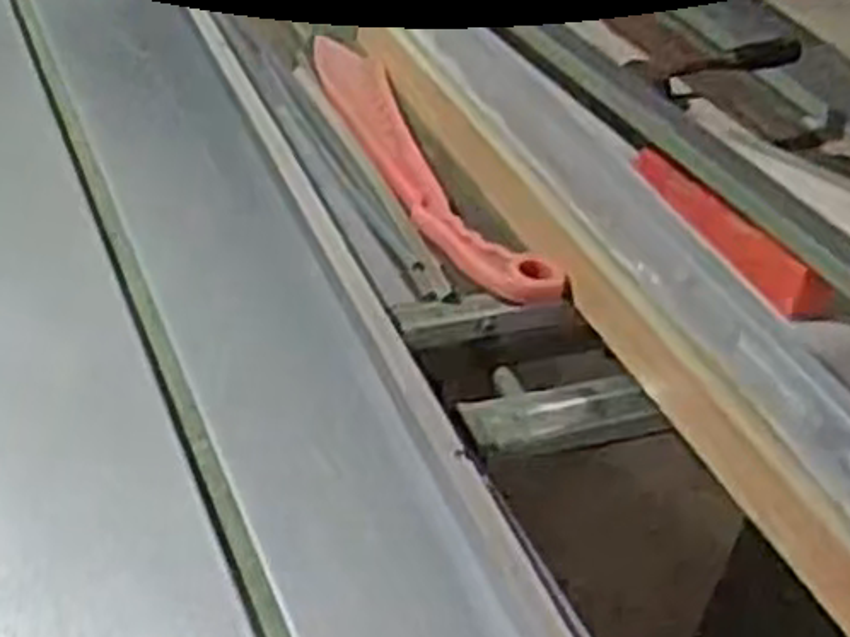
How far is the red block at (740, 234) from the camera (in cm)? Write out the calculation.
Edges: (634, 157), (825, 315)
True span ≈ 16.3 cm
Span in pixels = √((825 - 634)² + (315 - 157)²) = 248 px
Focal length ≈ 1200 px
Depth = focal length × true span / span in pixels = 1200 × 16.3 / 248 = 78.9 cm
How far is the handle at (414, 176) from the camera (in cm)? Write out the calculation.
Edges: (314, 37), (545, 302)
True span ≈ 27.2 cm
Span in pixels = √((545 - 314)² + (302 - 37)²) = 352 px
Depth = focal length × true span / span in pixels = 1200 × 27.2 / 352 = 92.7 cm
